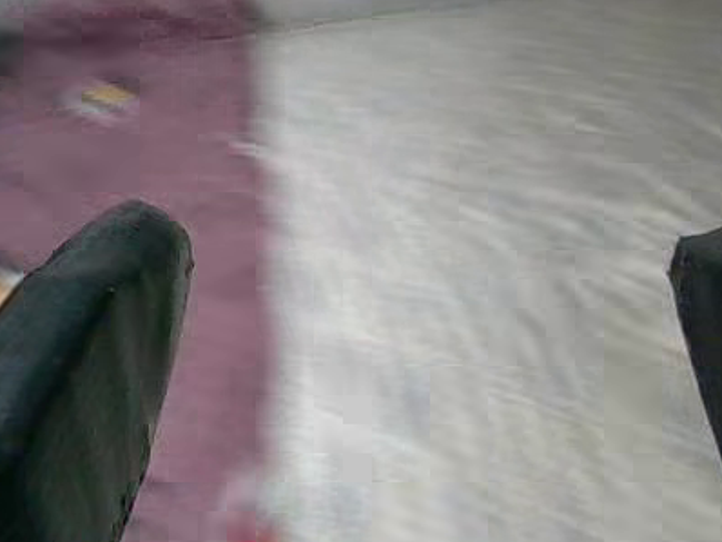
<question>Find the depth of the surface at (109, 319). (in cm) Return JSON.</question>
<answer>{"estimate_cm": 7.4}</answer>
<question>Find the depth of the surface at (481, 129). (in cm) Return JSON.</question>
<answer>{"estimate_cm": 96.8}</answer>
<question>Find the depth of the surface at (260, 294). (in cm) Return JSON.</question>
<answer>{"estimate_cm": 72.4}</answer>
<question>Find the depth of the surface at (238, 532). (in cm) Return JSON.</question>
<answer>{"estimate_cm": 50.2}</answer>
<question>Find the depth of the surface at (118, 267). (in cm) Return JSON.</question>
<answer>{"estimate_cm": 8.0}</answer>
